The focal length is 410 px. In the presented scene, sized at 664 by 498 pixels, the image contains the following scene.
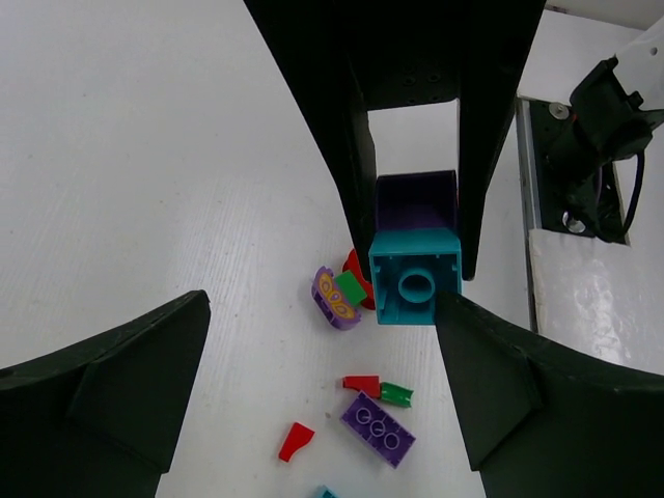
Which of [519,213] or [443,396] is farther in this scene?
[519,213]

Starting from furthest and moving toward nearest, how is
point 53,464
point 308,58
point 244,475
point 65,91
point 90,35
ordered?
point 90,35, point 65,91, point 244,475, point 308,58, point 53,464

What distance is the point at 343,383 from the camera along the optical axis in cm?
37.6

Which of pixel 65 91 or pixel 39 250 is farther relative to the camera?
pixel 65 91

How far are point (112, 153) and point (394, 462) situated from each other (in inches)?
16.53

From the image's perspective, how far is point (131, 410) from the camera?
0.094m

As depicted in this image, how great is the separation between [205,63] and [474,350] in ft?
1.684

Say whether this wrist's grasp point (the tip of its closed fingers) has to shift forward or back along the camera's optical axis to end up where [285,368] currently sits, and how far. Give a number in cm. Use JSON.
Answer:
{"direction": "forward", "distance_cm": 23.1}

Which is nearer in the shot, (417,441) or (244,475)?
(244,475)

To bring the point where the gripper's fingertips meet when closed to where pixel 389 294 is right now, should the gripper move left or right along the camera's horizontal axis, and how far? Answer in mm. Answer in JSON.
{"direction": "right", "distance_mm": 27}

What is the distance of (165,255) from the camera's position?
403mm

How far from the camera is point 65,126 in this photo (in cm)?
44.0

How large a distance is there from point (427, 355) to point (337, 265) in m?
0.129

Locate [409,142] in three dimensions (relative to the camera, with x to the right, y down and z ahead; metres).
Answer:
(0.092, -0.139, 0.503)

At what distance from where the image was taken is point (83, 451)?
0.077 meters

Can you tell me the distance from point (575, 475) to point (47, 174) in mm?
500

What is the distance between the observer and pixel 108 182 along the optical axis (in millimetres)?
423

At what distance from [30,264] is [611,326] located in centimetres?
60.6

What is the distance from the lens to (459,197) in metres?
0.139

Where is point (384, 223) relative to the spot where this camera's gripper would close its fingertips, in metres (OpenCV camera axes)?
(0.026, -0.029, 0.013)

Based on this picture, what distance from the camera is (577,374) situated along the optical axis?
70 mm

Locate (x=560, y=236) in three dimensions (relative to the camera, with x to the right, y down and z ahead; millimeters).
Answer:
(268, -22, 478)

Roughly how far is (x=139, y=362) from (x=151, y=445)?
0.024m

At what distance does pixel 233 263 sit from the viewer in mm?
411

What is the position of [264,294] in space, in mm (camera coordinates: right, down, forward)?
(-70, 39, 404)

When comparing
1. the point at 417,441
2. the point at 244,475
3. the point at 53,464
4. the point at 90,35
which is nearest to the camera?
the point at 53,464

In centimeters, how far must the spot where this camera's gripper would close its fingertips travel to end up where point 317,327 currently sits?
25.7
